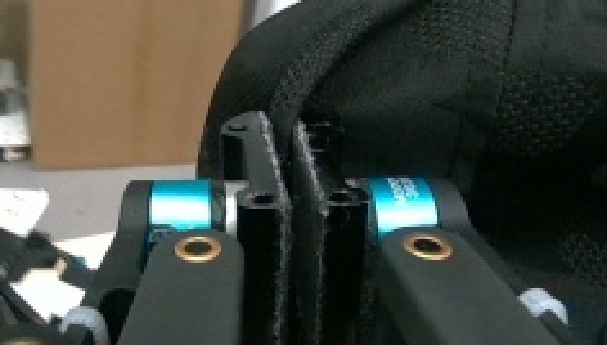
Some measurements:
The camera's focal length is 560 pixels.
1. Tell me the distance from the viewpoint to pixel (1,81). Report lengths in centimetres.
220
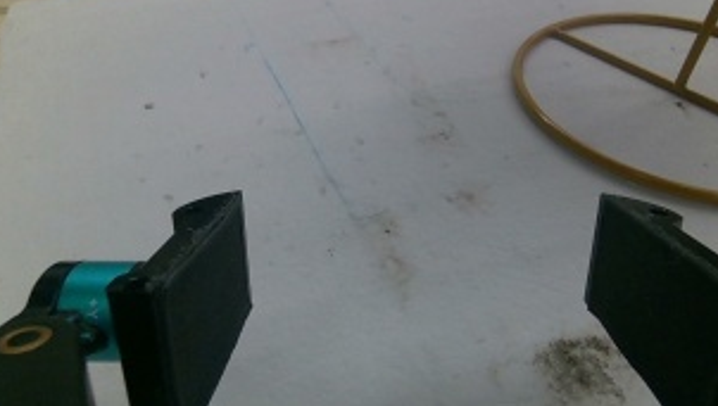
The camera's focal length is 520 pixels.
2. Tell me the distance from the viewpoint to pixel (704,41). Report lengths in centimetres.
23
